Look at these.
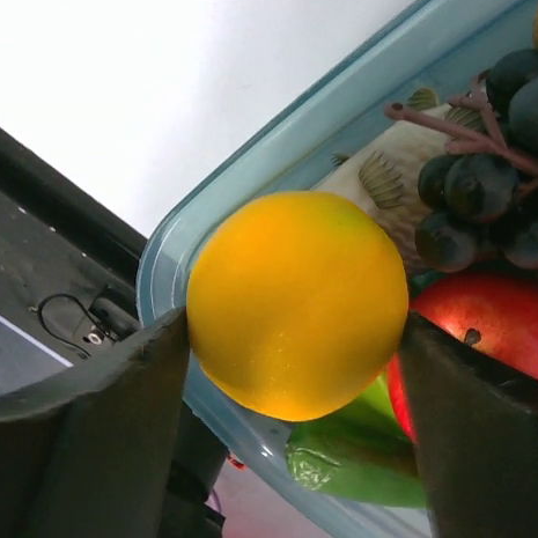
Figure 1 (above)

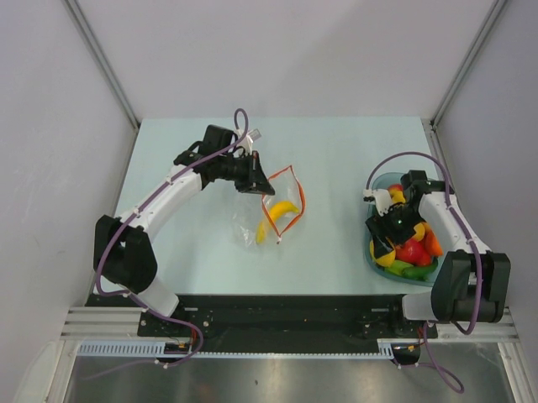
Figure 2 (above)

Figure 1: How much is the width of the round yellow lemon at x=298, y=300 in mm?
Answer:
64 mm.
